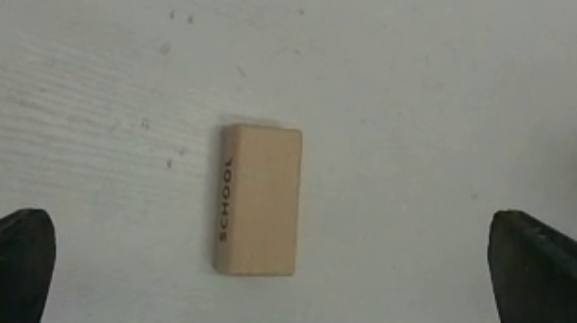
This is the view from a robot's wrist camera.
Measured across, the tan block comes to 3.3 cm.
Along its longest axis, the tan block measures 6.0 cm.
The tan block lies at roughly 28.9 cm from the camera.
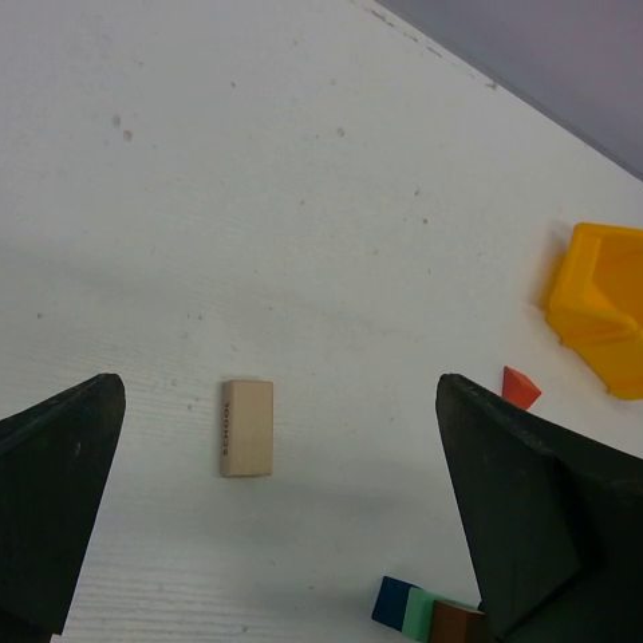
The tan block lies at roughly 32.8 cm from the camera.
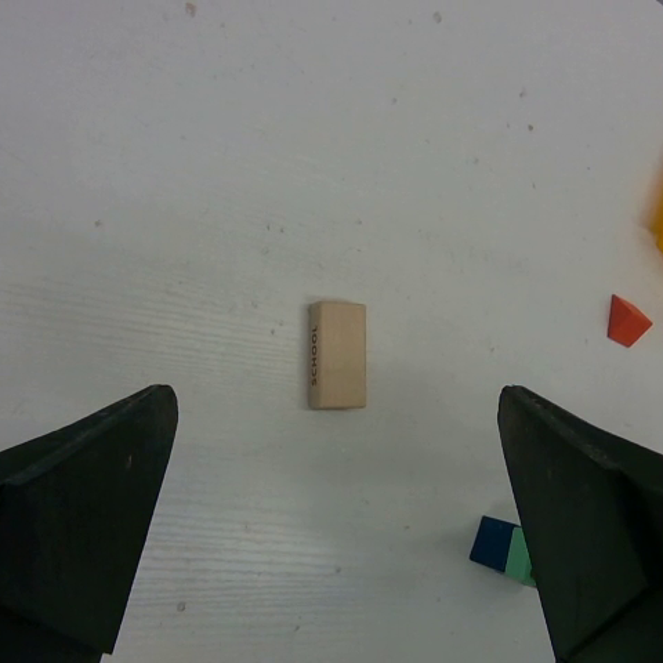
The tan block lies at roughly 29.8 cm from the camera.
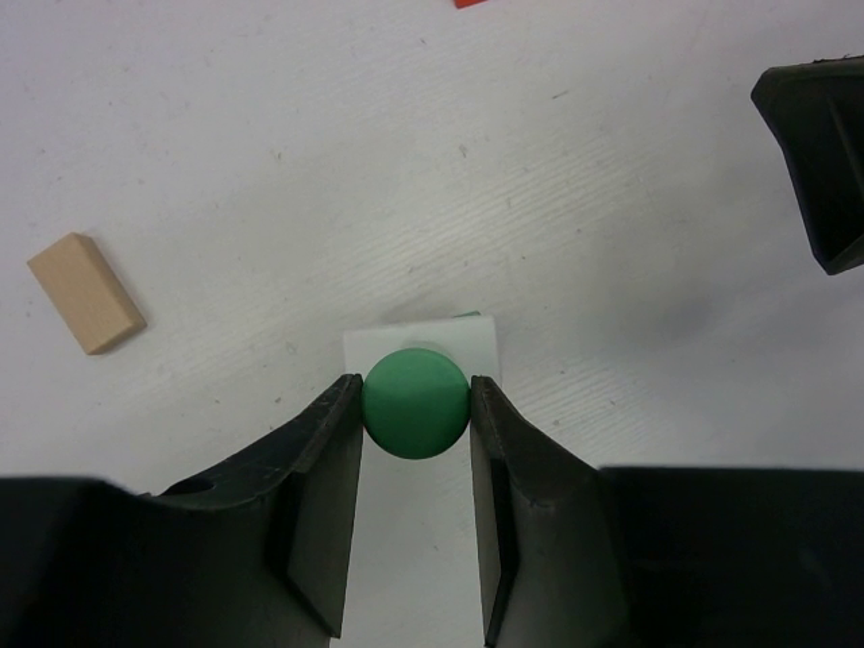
The tan block seen at (85, 292) lies at roughly 27.2 cm from the camera.
